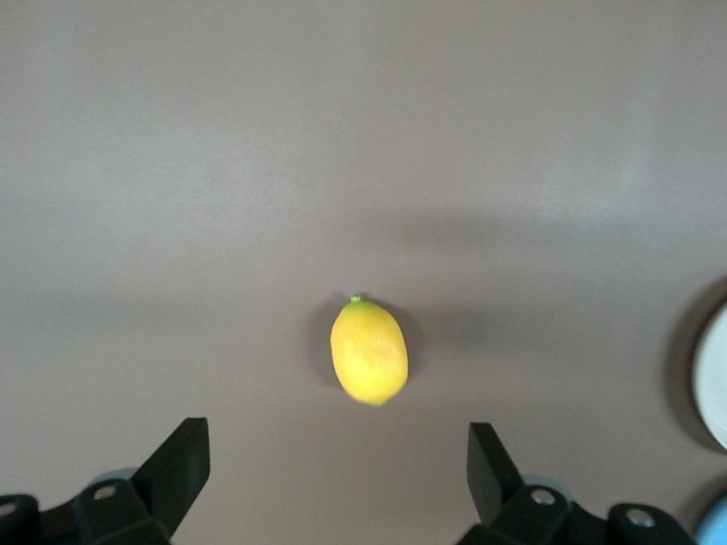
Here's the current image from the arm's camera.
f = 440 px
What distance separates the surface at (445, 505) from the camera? 43.8 centimeters
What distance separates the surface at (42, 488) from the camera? 41.2 centimeters
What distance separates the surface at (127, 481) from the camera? 11.0 centimeters
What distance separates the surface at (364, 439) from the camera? 42.3 centimeters
